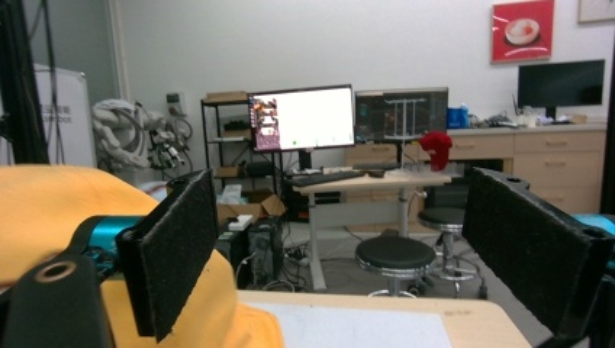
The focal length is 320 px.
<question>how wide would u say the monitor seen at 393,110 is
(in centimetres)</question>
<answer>27.5 centimetres</answer>
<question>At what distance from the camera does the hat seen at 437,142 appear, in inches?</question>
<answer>62.2 inches</answer>
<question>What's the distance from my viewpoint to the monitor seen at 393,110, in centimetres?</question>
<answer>186.6 centimetres</answer>
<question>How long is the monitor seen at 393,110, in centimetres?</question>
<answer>52.8 centimetres</answer>
